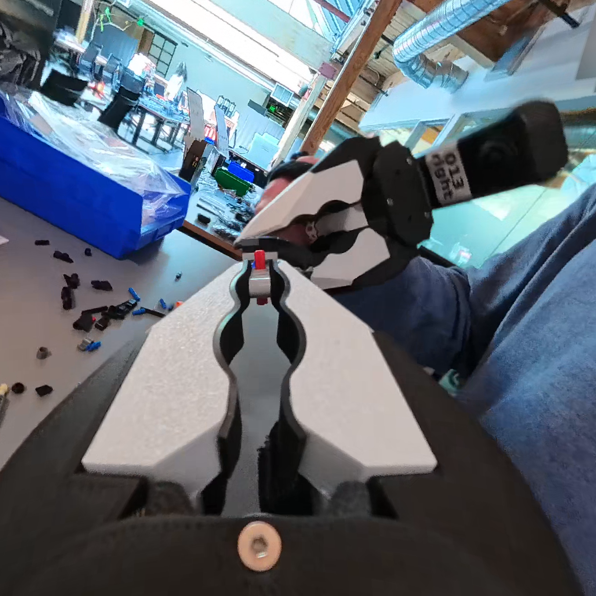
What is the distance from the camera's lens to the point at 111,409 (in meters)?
0.069

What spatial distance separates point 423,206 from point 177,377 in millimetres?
239

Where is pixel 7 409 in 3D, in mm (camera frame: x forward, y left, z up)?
(224, 202, -78)

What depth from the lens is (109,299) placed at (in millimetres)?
387

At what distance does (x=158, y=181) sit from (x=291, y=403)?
0.547m

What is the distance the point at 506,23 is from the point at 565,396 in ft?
15.665

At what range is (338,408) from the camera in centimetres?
7.5

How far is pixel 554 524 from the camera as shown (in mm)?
196

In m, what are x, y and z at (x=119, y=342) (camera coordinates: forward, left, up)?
(0.341, 0.183, -0.046)

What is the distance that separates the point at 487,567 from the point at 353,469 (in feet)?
0.071

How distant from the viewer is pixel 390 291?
369mm

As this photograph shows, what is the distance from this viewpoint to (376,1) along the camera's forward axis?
13.596 ft

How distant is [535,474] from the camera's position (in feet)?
0.706

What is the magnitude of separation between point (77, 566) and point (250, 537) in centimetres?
2.3

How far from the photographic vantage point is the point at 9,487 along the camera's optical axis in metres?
0.055

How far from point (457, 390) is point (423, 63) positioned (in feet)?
16.136

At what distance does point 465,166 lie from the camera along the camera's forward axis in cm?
23.9

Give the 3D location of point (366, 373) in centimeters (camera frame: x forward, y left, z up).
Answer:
(8.4, -1.5, -1.8)
